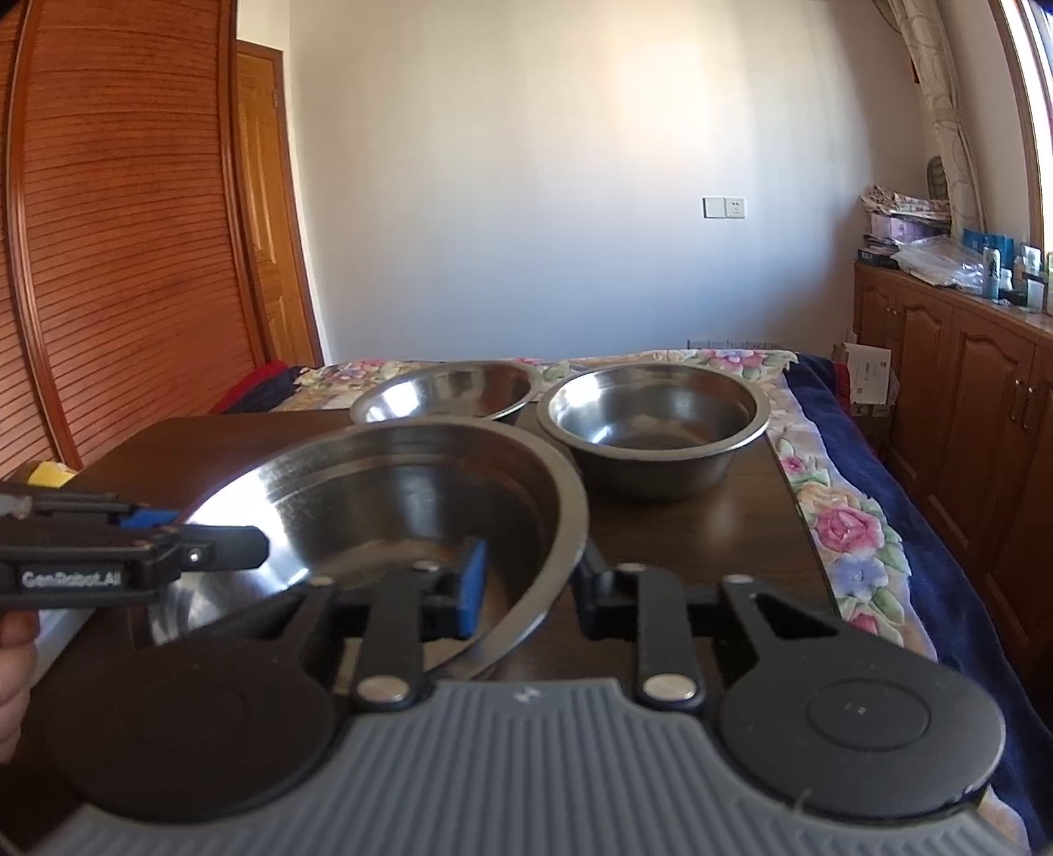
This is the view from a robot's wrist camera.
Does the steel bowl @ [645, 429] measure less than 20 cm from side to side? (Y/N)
Y.
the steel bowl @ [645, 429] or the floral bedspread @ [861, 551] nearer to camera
steel bowl
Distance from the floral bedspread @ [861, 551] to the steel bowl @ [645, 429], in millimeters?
445
